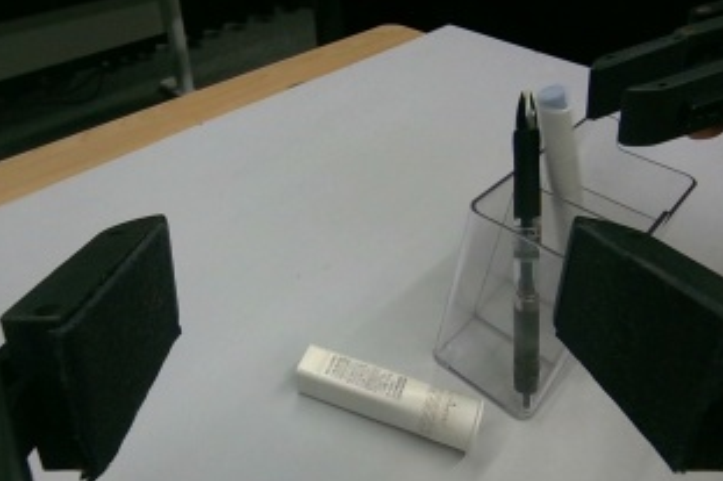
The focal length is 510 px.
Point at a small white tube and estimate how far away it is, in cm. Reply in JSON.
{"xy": [352, 384], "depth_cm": 23.8}
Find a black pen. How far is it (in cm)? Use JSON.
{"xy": [526, 138], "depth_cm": 21.4}
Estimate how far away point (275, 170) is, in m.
0.41
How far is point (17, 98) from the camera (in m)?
1.90
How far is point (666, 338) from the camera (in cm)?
7.5
